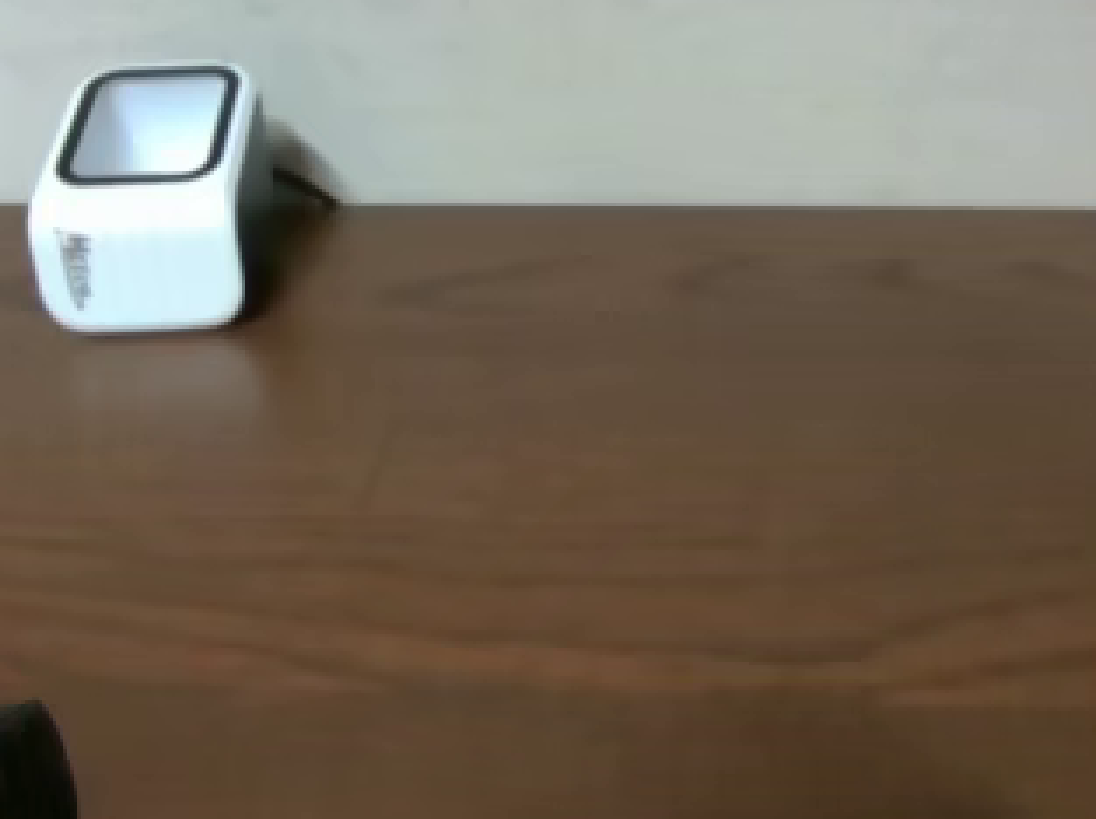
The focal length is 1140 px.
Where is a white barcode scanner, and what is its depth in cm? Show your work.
Location: (134, 201)
Edge pixels: (33, 197), (239, 197)
Apparent span = 239 - 33 = 206 px
Real span ≈ 8.6 cm
Distance from the camera = focal length * real span / apparent span = 1140 * 8.6 / 206 = 47.6 cm
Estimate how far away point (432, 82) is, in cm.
57.6
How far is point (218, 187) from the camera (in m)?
0.468
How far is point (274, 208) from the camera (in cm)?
61.2
